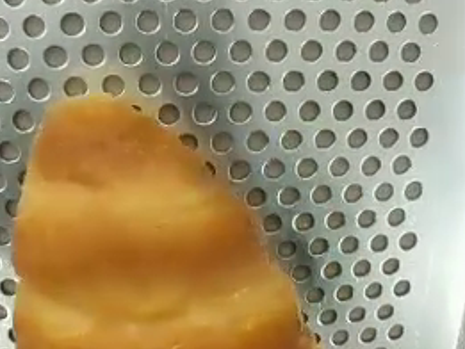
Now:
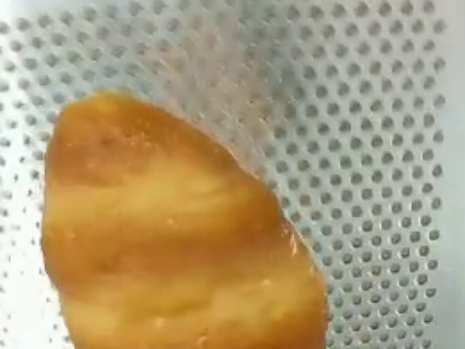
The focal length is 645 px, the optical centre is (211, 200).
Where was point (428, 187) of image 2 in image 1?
[397, 219]
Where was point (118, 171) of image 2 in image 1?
moved
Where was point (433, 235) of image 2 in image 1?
[400, 291]
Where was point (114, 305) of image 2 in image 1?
moved
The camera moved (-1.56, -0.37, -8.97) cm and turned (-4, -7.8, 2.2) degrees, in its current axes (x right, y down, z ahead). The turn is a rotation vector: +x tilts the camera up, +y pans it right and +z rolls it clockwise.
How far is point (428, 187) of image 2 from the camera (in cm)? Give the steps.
In image 1: (397, 219)
Lens distortion: too large to triangulate
Estimated depth ≈ 24.4 cm
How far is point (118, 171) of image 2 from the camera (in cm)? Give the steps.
In image 1: it moved, so can't triangulate
Estimated depth ≈ 10.6 cm
